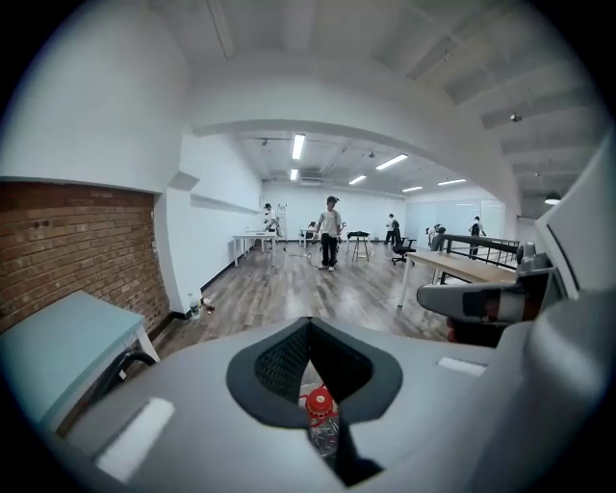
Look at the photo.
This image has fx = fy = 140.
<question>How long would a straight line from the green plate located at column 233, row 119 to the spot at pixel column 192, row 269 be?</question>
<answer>This photo doesn't show any green plate.</answer>
<question>What depth would a depth sensor at the camera report for the spot at pixel column 212, row 230?</question>
<answer>Roughly 2.28 meters.</answer>
<question>Identify whichever of the person located at column 331, row 231 and the spot at pixel column 282, row 120 lies farther from the camera.</question>
<answer>It would be the person located at column 331, row 231.</answer>
<question>How far does the spot at pixel column 261, row 246 lie from the point of view of this shot?</question>
<answer>It's 5.48 meters away.</answer>
